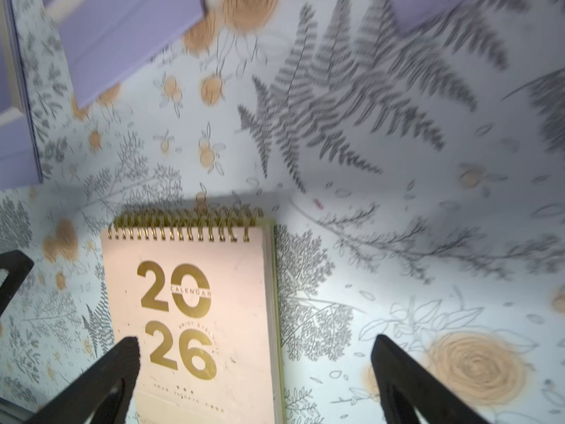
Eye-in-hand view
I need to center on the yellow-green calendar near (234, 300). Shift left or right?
Looks like left.
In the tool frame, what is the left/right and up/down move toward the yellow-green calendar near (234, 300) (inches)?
Move 0.5 inches to the left and 1.0 inches down.
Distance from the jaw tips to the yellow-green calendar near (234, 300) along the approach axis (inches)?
Something like 1.9 inches.
